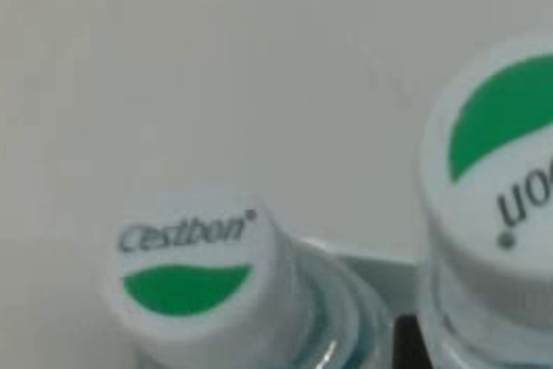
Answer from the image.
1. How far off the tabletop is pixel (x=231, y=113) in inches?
0.0 inches
